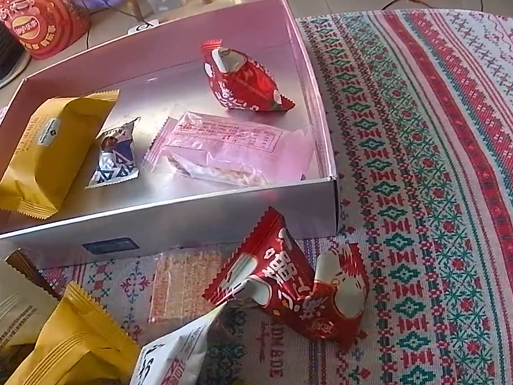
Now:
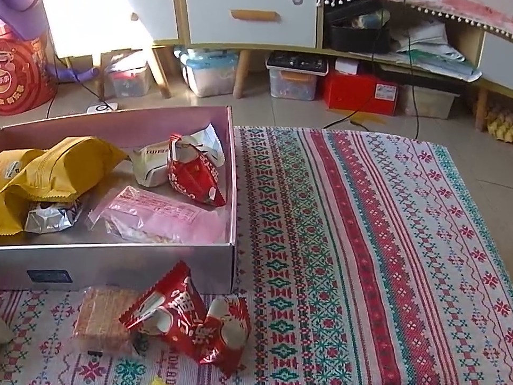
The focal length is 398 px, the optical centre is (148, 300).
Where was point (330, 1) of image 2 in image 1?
out of view
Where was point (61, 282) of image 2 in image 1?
[127, 250]
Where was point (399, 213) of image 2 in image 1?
[509, 108]
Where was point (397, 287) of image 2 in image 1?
out of view
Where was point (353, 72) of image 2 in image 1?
out of view
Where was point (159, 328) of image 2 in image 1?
[255, 300]
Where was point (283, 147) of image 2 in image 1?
[357, 36]
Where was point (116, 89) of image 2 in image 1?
[153, 5]
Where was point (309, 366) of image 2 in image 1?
[442, 325]
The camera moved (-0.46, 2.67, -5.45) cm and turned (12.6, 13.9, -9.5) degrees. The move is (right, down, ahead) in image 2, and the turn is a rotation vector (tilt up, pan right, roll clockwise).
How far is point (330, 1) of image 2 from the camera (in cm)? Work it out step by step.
In image 1: out of view, so can't triangulate
Estimated depth ≈ 74.5 cm
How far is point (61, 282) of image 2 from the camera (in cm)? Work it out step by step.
In image 1: (127, 250)
Lens distortion: small
Corrected for the turn = (127, 250) rotated by (-12.6, -13.9, 9.5) degrees = (29, 327)
Parallax in y = 327 − 282 = 45 px
Pixels from centre = 327 − 300 = 27 px
Depth = (focal length × move down − pixels from centre × move ahead) / parallax = (398 × 2.67 − 27 × (-5.45)) / 45 = (1062.66 − (-147.15)) / 45 = 1209.81 / 45 = 26.9 cm
